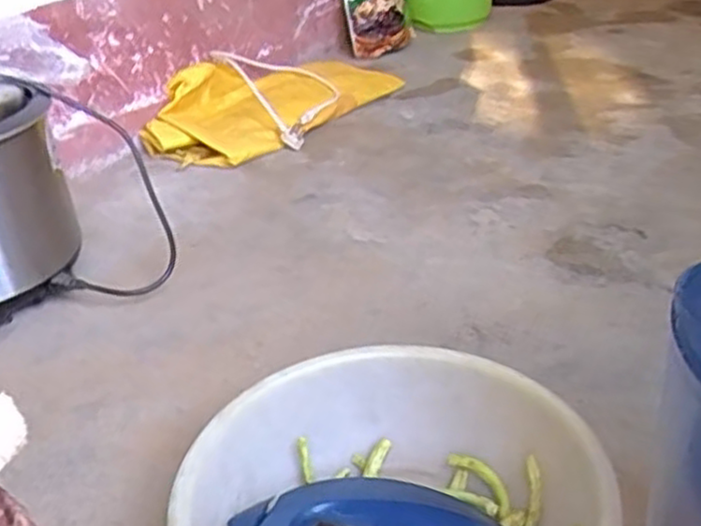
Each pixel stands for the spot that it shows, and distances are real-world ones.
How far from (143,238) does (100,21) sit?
378 millimetres

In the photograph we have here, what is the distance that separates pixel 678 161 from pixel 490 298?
456 millimetres

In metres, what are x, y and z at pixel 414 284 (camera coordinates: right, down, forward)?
(0.070, 0.023, 0.816)

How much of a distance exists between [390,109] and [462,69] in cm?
24.3

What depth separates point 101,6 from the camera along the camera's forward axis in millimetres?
1108

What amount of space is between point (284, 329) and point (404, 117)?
2.218 feet

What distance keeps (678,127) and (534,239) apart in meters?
0.43

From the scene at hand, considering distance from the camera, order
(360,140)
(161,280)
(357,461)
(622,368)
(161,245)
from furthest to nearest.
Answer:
(360,140) → (161,245) → (161,280) → (622,368) → (357,461)

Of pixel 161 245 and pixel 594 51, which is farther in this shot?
pixel 594 51

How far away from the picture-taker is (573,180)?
101.6 cm

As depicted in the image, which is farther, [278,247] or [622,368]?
[278,247]

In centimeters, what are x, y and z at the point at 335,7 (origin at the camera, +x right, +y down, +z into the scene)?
(-3.3, -56.8, 164.6)

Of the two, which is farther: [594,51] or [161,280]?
[594,51]

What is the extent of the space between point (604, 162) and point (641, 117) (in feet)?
0.65

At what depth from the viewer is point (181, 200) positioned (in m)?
1.04

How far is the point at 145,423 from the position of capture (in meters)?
0.65

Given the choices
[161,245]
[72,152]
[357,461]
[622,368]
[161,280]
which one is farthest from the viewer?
[72,152]

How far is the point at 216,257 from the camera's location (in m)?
0.90

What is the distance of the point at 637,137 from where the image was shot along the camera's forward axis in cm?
112.1

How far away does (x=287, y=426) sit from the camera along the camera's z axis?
1.821 feet

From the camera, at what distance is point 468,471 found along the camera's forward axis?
0.55m

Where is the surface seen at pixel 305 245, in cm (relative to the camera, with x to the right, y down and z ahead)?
(-5.5, -2.1, 90.3)

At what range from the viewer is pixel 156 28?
4.013 feet
